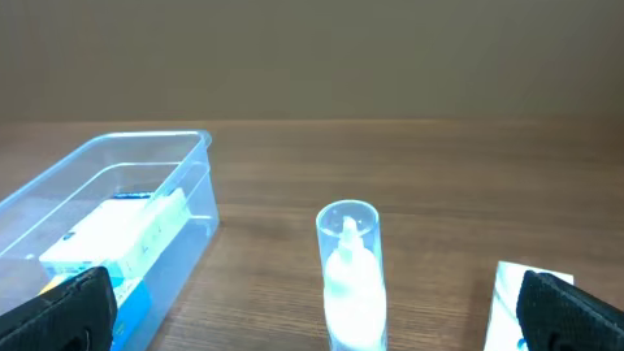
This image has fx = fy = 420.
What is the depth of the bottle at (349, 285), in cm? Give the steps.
Physical span ≈ 2.9 cm
Endpoints: (323, 288), (384, 283)
Span in pixels = √((384 - 323)² + (288 - 283)²) = 61 px
Depth = focal length · physical span / span in pixels = 420 · 2.9 / 61 = 20.0 cm
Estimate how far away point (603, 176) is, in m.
0.43
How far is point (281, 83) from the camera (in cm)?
63.1
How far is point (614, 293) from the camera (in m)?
0.30
